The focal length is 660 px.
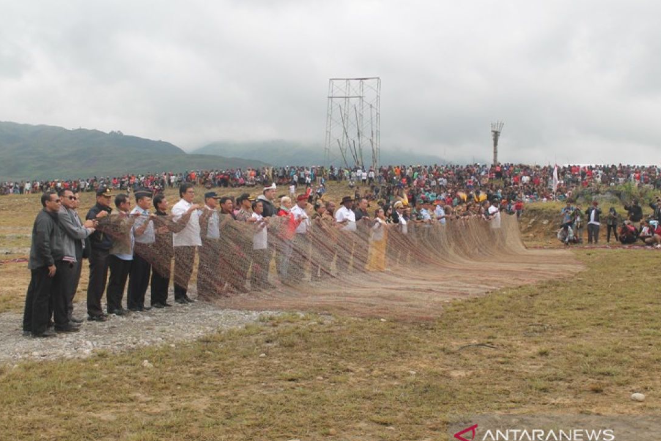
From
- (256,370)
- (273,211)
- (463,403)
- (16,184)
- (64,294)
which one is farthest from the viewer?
(16,184)

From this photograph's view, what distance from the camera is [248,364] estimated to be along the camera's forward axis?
6.88 metres

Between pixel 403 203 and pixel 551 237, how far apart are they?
50.1ft

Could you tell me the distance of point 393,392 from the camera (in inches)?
228

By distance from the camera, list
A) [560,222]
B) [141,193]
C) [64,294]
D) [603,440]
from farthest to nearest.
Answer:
[560,222]
[141,193]
[64,294]
[603,440]

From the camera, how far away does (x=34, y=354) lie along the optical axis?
7.23 m

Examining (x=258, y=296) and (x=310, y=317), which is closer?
(x=310, y=317)

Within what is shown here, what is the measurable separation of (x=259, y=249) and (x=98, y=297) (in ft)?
9.90

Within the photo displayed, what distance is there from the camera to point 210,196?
11118 mm

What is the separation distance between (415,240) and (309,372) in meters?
10.8

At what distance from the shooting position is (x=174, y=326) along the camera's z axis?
877 centimetres

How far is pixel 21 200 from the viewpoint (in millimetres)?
54760

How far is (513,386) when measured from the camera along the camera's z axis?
19.4 ft

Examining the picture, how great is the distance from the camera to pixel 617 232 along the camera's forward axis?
29.6 meters

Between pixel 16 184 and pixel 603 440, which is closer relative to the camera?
pixel 603 440

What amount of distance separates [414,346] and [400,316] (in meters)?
1.52

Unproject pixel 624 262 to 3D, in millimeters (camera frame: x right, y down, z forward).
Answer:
(7714, 1100, 17251)

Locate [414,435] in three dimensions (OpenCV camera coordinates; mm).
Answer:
(604, 1544, 4746)

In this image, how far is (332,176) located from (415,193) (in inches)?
523

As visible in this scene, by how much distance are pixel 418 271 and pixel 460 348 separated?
8.01 meters

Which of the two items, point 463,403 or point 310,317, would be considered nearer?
point 463,403

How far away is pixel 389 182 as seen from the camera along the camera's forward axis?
47.8 metres

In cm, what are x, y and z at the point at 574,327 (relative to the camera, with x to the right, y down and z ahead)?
(312, 137, 843)
